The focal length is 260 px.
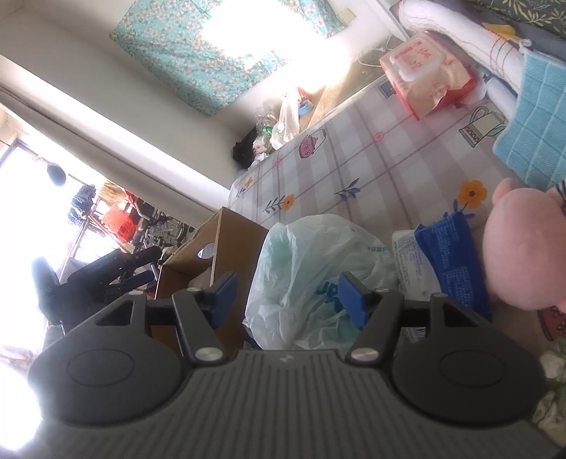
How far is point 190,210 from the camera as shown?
6.355 feet

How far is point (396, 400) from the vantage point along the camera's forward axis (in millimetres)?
40

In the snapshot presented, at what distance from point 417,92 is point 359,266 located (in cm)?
24.9

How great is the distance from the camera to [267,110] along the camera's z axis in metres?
1.94

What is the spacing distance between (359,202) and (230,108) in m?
1.86

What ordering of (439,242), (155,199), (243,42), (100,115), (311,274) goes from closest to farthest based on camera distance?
(439,242) < (311,274) < (100,115) < (243,42) < (155,199)

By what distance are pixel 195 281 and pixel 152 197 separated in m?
1.41

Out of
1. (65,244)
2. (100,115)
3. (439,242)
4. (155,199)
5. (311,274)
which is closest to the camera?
(439,242)

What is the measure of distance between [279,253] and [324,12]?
168.7 centimetres

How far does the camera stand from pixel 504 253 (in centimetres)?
14.9

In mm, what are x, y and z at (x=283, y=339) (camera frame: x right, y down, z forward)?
(-4, 115, 229)

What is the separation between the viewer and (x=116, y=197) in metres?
2.58

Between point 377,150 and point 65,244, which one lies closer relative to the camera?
point 377,150

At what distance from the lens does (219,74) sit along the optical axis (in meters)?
1.68

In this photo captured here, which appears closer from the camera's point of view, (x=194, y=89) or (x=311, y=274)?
(x=311, y=274)

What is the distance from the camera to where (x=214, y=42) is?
1.49m

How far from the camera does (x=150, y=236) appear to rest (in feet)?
6.54

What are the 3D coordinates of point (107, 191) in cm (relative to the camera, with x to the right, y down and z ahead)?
(-209.0, -29.1, 257.2)

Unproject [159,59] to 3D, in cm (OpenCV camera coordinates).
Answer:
(-95.9, -117.5, 155.9)

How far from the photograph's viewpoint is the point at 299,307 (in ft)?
0.76

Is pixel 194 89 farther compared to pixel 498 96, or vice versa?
pixel 194 89

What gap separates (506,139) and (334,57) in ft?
5.57

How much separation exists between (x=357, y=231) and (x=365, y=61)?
1.61 m
